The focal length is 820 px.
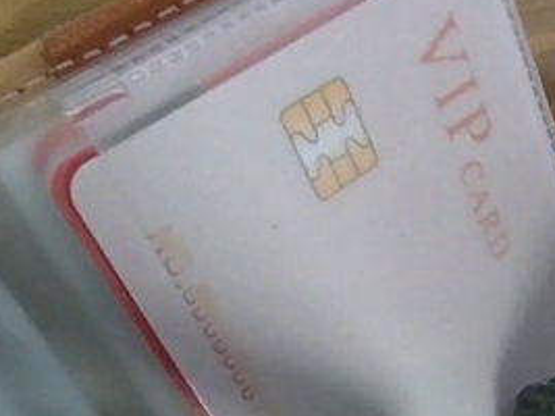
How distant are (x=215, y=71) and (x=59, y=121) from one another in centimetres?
1.6

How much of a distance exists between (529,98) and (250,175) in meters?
0.039

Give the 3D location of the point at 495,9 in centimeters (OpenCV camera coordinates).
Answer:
(2.6, -2.4, 9.7)

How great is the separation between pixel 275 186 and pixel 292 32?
0.016m

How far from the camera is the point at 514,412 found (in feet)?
0.344

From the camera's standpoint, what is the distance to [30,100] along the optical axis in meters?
0.080

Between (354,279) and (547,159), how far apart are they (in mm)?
32

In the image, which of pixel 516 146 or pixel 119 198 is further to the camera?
pixel 516 146

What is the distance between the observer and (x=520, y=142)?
10.1 centimetres

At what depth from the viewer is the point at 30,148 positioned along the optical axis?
75mm

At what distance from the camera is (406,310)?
0.095 metres

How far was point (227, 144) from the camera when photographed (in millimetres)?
83

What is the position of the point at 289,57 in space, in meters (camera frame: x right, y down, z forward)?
(0.001, -0.015, 0.085)

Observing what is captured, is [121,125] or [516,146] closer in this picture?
[121,125]

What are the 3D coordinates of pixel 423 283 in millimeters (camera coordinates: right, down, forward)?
(17, 9, 96)

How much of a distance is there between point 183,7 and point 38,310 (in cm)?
3.4

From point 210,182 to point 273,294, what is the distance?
1.4cm

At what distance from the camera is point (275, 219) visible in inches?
3.38

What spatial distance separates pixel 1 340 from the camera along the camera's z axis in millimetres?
76

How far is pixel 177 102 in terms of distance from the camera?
0.263ft
